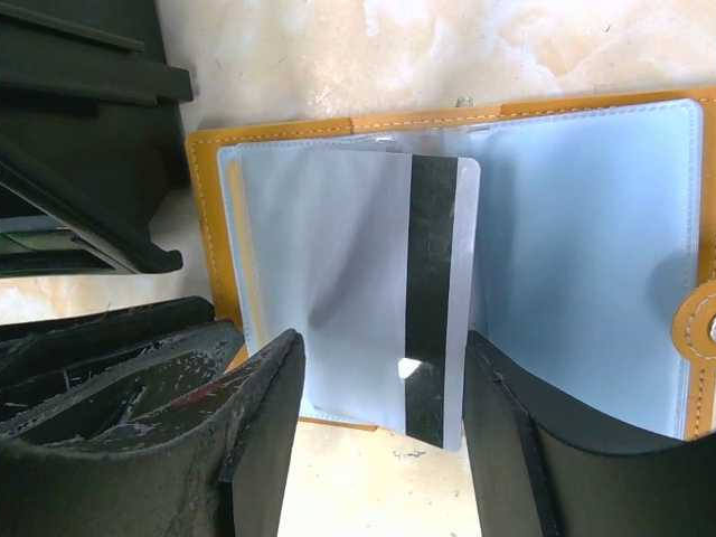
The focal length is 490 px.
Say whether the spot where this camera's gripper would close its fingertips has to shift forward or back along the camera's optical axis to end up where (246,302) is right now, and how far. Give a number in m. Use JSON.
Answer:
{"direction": "forward", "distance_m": 0.020}

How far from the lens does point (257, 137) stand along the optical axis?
158 mm

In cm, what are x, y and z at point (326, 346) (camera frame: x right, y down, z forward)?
(-1.0, 2.5, 15.4)

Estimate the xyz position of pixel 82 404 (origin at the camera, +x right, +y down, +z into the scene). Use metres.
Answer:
(-0.066, 0.033, 0.121)

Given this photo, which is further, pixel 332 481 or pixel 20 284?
pixel 20 284

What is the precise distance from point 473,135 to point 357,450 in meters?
0.116

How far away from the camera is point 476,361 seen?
0.118 meters

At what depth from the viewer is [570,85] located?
126 mm

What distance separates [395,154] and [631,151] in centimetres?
6.1

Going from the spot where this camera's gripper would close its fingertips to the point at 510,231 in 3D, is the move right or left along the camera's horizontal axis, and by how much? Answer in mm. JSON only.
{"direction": "right", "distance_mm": 36}

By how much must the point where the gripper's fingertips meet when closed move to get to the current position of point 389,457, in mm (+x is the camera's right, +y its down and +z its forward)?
(4, 46, 23)

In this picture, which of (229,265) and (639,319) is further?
(229,265)

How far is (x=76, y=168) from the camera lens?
4.95 inches

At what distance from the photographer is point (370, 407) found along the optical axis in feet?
0.494

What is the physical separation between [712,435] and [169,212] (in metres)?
0.177

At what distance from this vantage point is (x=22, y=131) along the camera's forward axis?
112 mm

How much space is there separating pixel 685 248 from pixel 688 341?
0.087 feet

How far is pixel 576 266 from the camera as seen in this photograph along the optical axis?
0.130 metres

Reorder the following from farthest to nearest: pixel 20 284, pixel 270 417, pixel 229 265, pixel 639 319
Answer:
pixel 20 284
pixel 229 265
pixel 639 319
pixel 270 417

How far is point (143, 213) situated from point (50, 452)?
0.384 ft

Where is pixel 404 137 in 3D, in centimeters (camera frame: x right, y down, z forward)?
(1.4, -3.9, 14.1)

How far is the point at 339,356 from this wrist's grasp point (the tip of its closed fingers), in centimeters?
1.5

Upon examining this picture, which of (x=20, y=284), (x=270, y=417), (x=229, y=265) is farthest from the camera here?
(x=20, y=284)

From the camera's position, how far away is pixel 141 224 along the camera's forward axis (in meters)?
0.148

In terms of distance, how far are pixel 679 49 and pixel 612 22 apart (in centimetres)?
1.8

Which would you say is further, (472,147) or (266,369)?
(472,147)

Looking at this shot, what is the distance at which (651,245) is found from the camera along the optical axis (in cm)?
12.2
